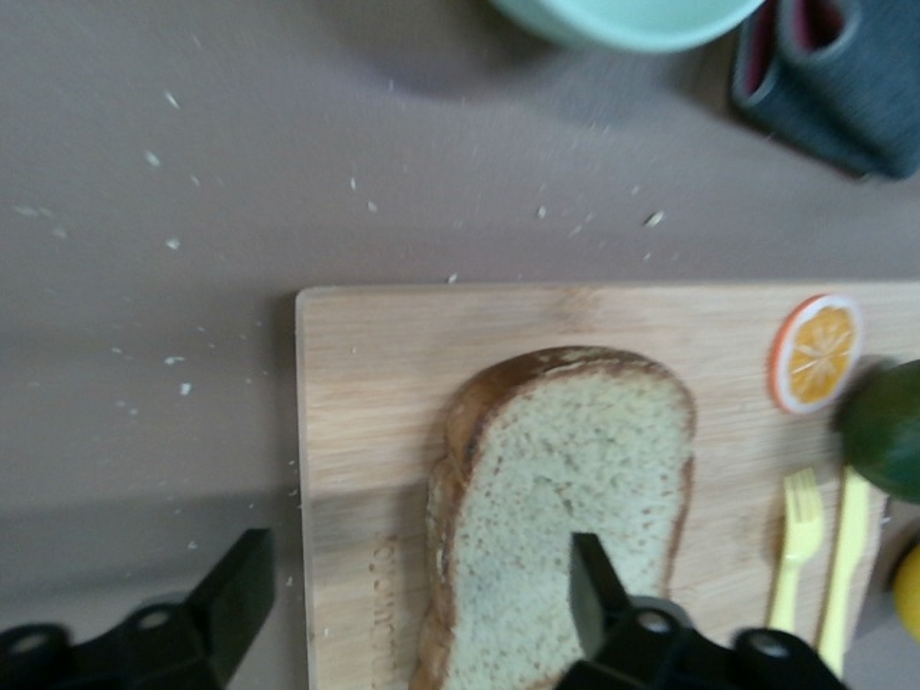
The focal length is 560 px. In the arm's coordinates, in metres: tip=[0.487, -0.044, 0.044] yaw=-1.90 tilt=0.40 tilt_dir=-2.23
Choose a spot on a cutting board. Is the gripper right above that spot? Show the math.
Cutting board: pixel (384, 352)
Spot straight below the gripper: (393, 493)
Error right in the picture: about -0.001 m
Error up in the picture: about 0.052 m
Picture right, in the arm's axes = (cos(yaw), sin(yaw)) = (cos(-1.90), sin(-1.90)) = (-0.323, -0.946)
Picture up, in the arm's axes = (-sin(yaw), cos(yaw)) = (0.946, -0.323)
Move = error right * picture right + error up * picture up = -0.001 * (-0.323, -0.946) + 0.052 * (0.946, -0.323) = (0.050, -0.016) m
Target = tip + move = (0.487, -0.044) + (0.050, -0.016) = (0.537, -0.060) m
Distance to move = sqrt(0.050^2 + (-0.016)^2) = 0.052 m
Lined up (within 0.02 m)? 0.052 >= 0.02, so no
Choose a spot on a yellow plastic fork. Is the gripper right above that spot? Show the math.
Yellow plastic fork: pixel (802, 535)
Spot straight below the gripper: (393, 493)
Error right in the picture: about 0.204 m
Error up in the picture: about -0.061 m
Picture right, in the arm's axes = (cos(yaw), sin(yaw)) = (cos(-1.90), sin(-1.90)) = (-0.323, -0.946)
Picture up, in the arm's axes = (-sin(yaw), cos(yaw)) = (0.946, -0.323)
Move = error right * picture right + error up * picture up = 0.204 * (-0.323, -0.946) + (-0.061) * (0.946, -0.323) = (-0.124, -0.173) m
Target = tip + move = (0.487, -0.044) + (-0.124, -0.173) = (0.363, -0.217) m
Distance to move = sqrt((-0.124)^2 + (-0.173)^2) = 0.213 m
Lined up (within 0.02 m)? 0.213 >= 0.02, so no
